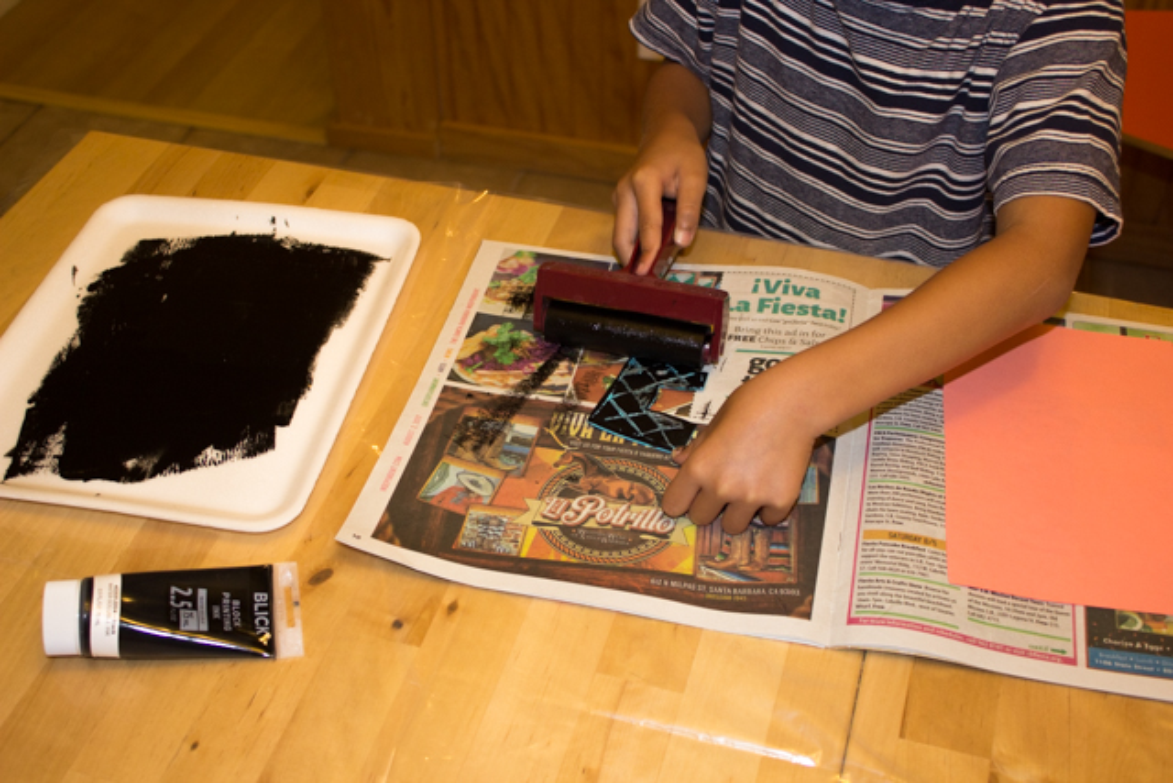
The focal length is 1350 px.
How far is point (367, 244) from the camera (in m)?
0.94
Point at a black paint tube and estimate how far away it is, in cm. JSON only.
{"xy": [176, 615], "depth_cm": 73.0}
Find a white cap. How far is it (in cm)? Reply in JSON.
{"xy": [61, 617], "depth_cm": 72.0}
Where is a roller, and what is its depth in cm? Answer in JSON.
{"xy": [633, 308], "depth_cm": 84.7}
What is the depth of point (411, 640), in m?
0.73
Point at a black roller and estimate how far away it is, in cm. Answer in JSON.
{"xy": [625, 334], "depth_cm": 84.7}
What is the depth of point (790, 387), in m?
0.77
